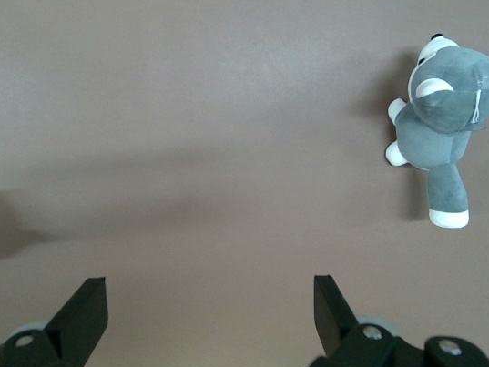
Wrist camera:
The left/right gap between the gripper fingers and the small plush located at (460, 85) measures 29.0 cm right.
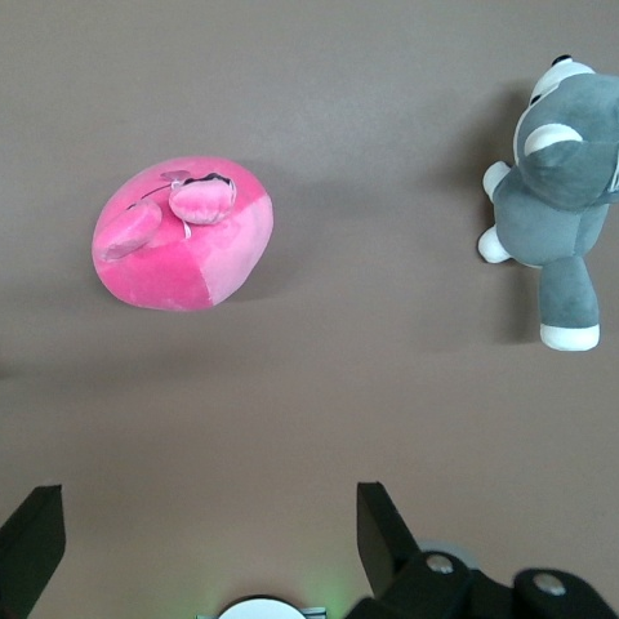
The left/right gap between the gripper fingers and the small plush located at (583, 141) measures 28.7 cm right.
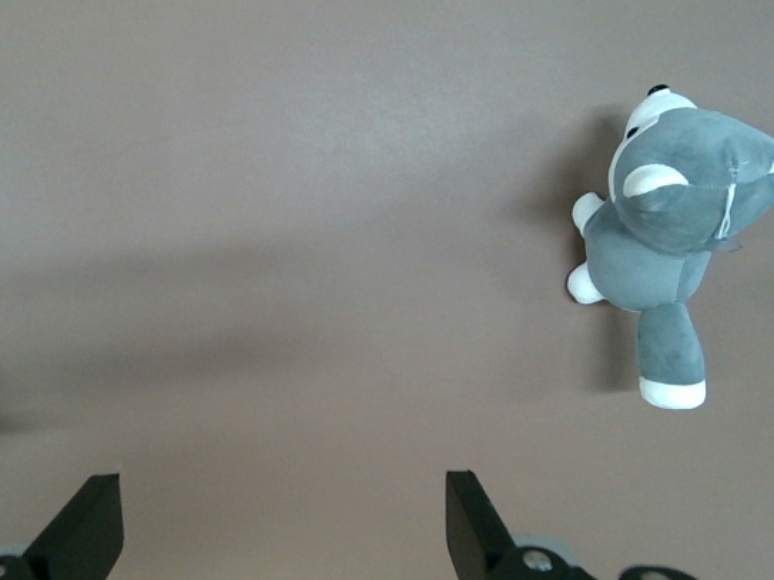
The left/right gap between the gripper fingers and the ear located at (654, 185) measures 25.4 cm right.
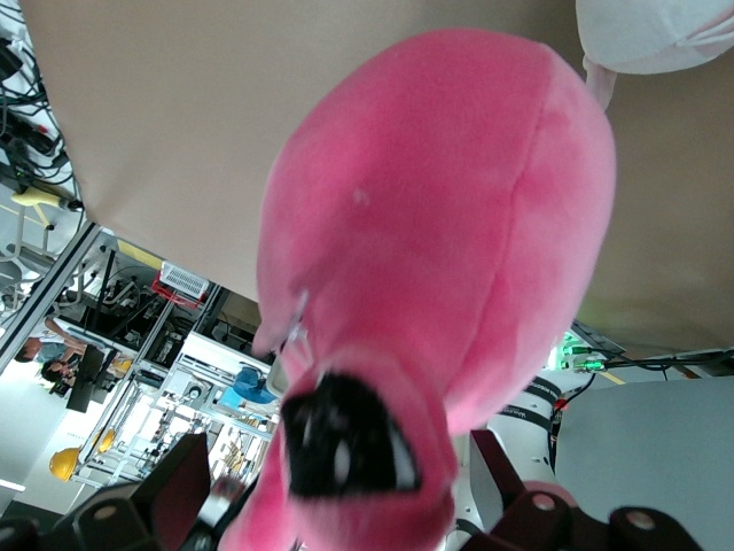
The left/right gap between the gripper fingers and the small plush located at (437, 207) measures 3.9 cm right.
